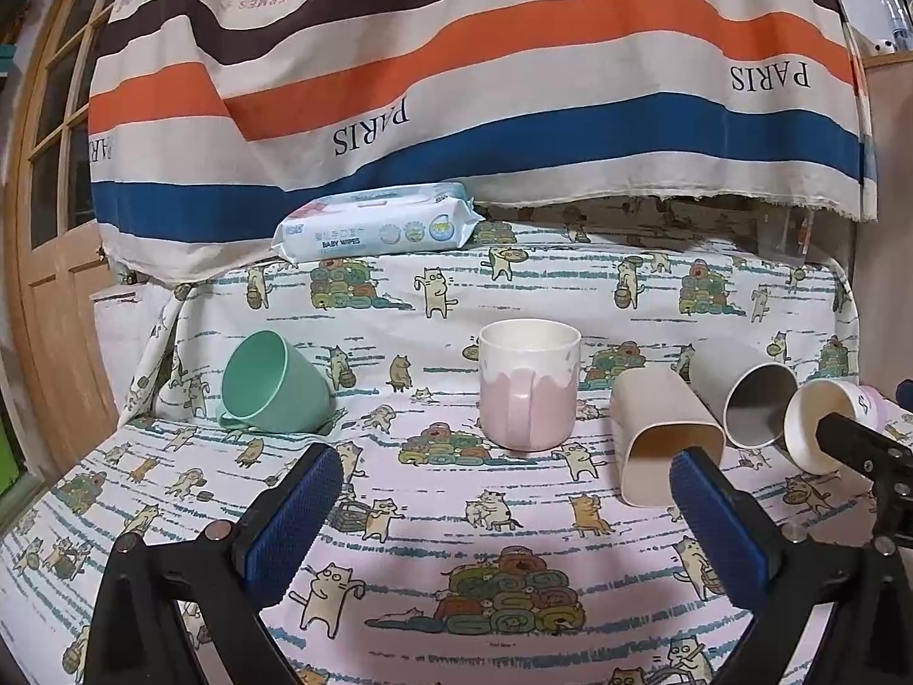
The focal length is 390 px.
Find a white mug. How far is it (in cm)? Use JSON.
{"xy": [528, 361], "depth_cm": 27.8}
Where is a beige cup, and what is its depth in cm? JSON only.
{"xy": [658, 415], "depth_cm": 23.2}
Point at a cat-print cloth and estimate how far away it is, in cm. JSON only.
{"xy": [472, 587], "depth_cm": 17.9}
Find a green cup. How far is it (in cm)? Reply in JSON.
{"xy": [285, 401], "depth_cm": 30.2}
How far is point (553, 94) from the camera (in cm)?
36.2
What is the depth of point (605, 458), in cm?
29.7
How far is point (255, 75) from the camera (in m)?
0.298
